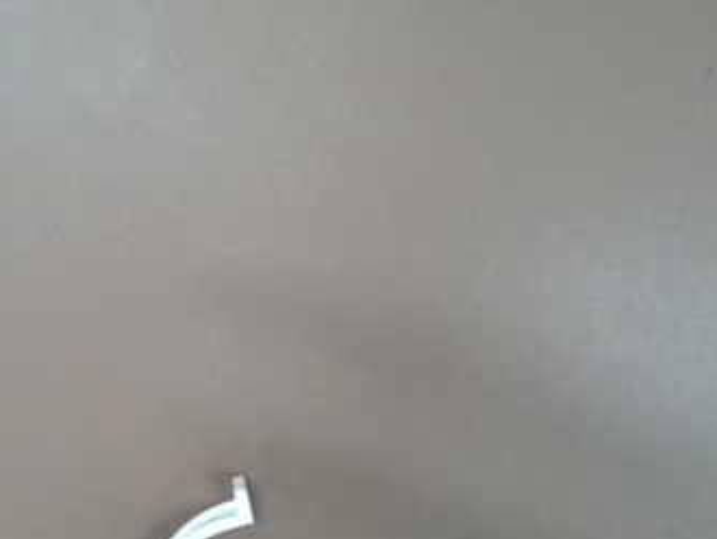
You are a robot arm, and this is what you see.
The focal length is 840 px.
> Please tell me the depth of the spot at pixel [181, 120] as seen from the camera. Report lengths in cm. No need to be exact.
54 centimetres
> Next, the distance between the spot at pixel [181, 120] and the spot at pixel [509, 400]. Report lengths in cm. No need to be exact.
29 centimetres
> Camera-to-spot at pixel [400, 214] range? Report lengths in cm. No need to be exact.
57 centimetres
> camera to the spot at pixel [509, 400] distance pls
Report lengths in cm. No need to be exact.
59 centimetres
